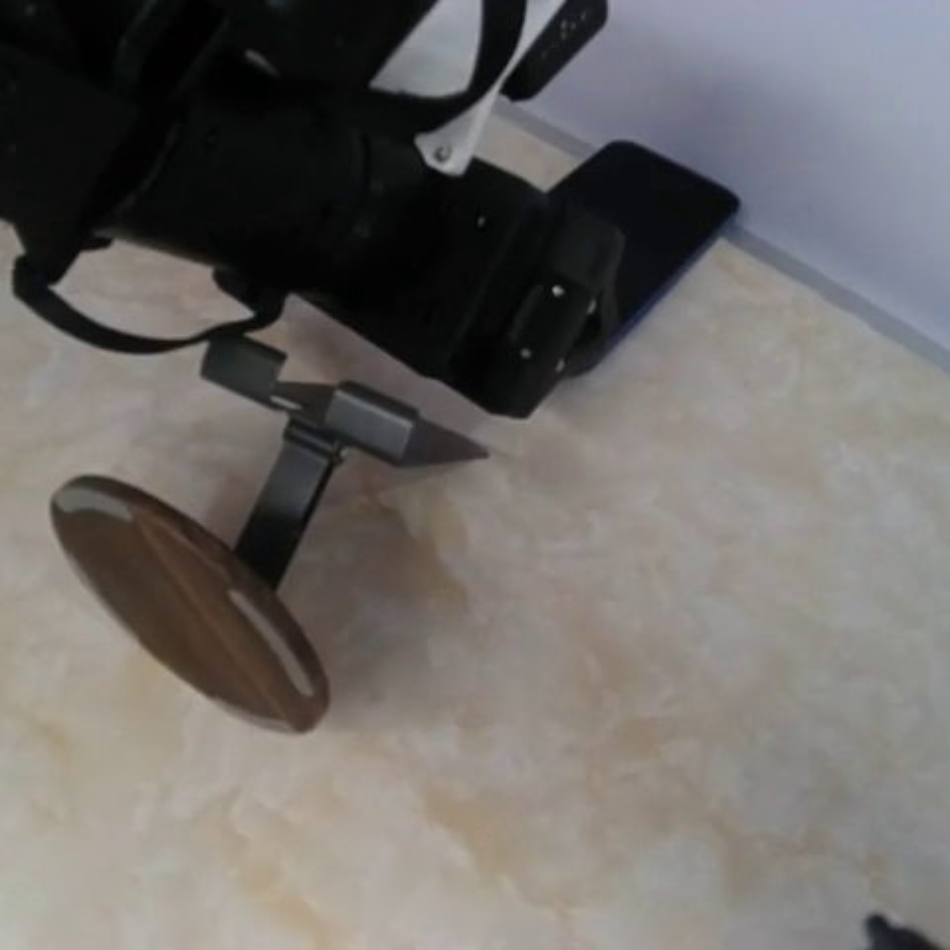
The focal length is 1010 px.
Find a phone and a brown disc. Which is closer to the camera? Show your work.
Phone: pixel (669, 212), depth ≈ 42.9 cm
Brown disc: pixel (165, 574), depth ≈ 24.6 cm
Compare the depths: 24.6 < 42.9
Answer: brown disc
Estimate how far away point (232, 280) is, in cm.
28.2
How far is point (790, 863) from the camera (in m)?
0.275
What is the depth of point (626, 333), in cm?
39.6
